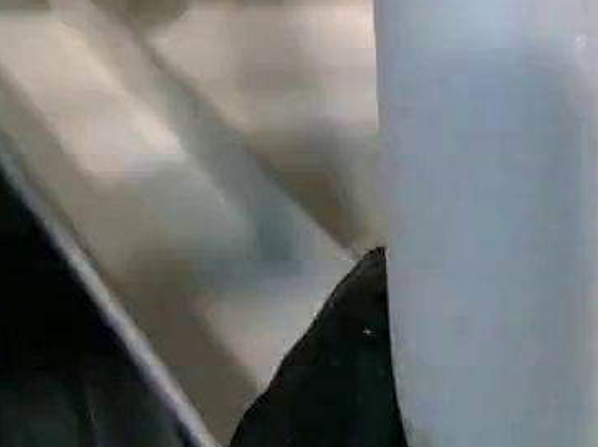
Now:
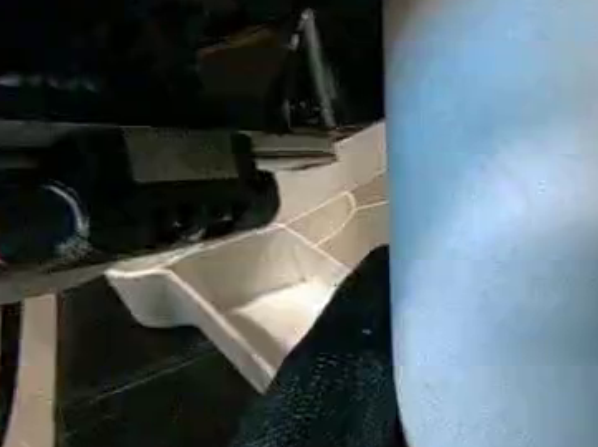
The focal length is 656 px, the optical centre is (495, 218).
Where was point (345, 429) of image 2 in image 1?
on the gripper
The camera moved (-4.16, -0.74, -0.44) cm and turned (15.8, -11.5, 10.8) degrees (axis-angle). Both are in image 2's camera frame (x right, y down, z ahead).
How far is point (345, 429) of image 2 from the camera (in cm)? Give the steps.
Same point in image 1: it moves with the camera, so can't triangulate
Depth by eye: about 6.9 cm
